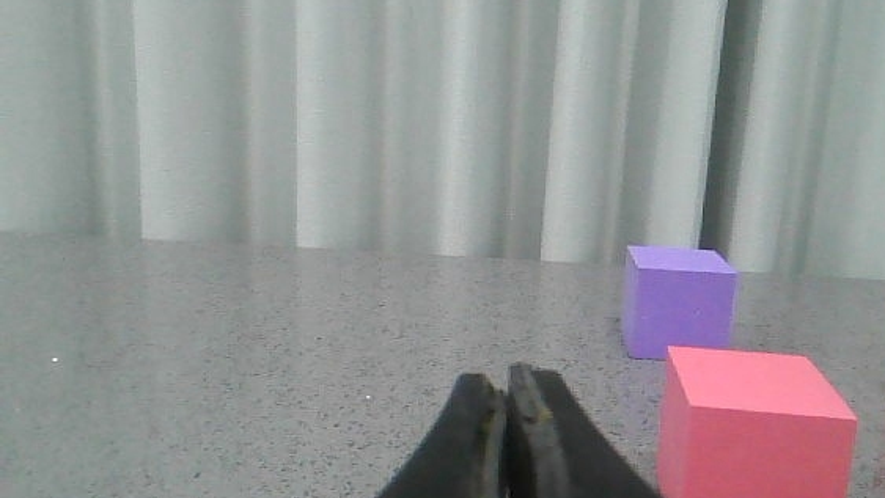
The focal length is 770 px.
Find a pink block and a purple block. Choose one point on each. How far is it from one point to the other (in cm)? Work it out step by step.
Pink block: pixel (756, 428), depth ≈ 28.4 cm
Purple block: pixel (679, 291), depth ≈ 47.8 cm
Difference in the image plane ≈ 4.2 cm
Depth difference = 47.8 - 28.4 = 19.4 cm
Straight-line distance = √(difference in the image plane² + depth difference²) = √(4.2² + 19.4²) = 19.8 cm
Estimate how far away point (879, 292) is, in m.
0.667
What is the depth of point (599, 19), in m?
0.680
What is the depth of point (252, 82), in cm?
72.1
